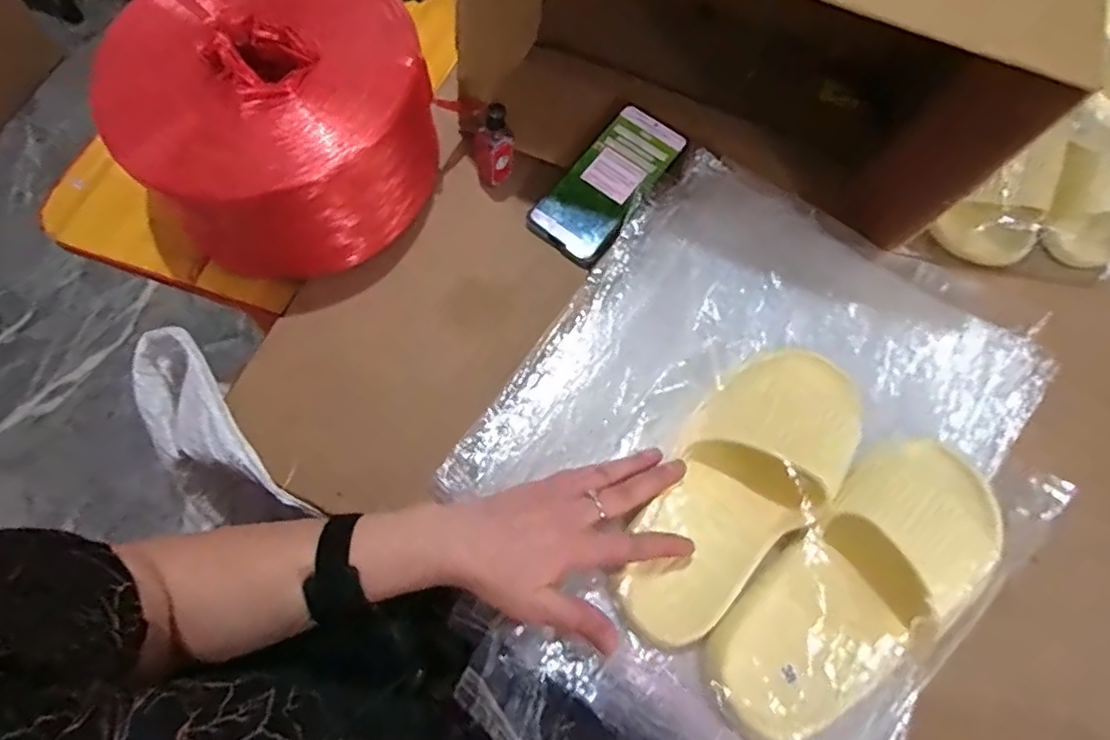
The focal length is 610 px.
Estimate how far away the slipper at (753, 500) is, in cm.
44.3
